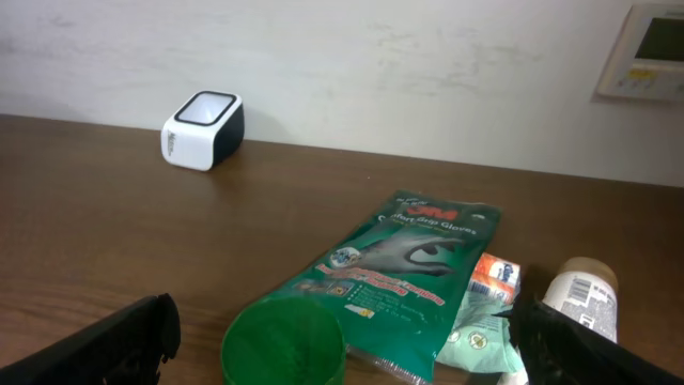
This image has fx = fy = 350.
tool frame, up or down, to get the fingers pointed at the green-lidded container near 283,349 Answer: down
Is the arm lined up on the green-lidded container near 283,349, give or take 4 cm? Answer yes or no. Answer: No
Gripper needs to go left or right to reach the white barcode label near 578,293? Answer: right
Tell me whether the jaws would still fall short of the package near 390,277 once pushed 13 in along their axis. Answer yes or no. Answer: No
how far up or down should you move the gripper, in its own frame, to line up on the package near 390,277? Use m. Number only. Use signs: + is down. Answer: 0.110
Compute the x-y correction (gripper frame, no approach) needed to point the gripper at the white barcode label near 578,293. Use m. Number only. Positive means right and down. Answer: 0.197, 0.124
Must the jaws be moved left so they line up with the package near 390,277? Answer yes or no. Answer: No
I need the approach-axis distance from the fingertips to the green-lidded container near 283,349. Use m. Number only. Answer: 0.061
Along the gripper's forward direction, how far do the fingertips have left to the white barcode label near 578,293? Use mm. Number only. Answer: 154
